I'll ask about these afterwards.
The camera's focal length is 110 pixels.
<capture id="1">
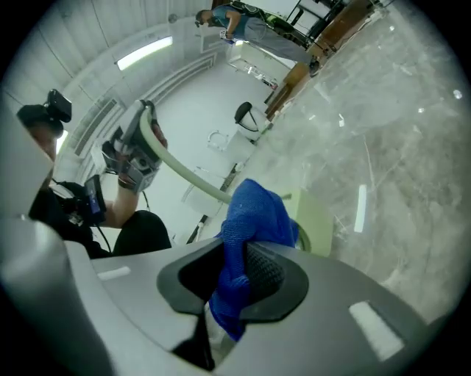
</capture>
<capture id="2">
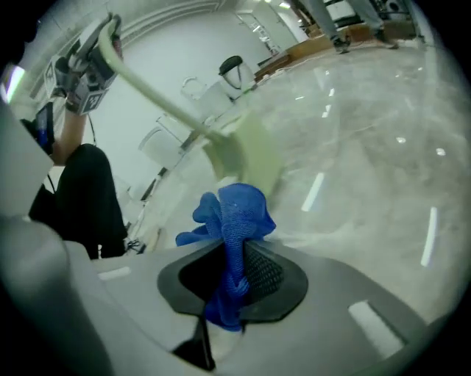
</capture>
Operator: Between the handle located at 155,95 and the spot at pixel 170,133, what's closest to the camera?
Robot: the handle located at 155,95
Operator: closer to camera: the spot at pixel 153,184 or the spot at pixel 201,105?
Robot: the spot at pixel 201,105
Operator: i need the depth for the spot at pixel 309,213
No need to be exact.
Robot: 0.1 m
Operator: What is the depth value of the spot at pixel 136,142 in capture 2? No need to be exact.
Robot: 1.5 m
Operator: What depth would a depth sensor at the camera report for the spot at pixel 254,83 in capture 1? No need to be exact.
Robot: 2.9 m
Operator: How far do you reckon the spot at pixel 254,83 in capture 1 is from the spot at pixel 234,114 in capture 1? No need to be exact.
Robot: 1.7 m
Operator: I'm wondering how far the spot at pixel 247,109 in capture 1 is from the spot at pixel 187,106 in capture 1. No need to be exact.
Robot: 1.6 m
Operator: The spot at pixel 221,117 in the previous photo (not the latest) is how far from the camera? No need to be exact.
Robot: 2.5 m
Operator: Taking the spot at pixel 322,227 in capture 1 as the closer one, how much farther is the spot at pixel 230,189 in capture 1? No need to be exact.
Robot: 1.4 m
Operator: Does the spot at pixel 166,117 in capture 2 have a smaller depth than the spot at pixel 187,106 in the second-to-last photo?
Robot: yep
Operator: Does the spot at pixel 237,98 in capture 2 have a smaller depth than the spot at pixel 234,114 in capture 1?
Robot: yep
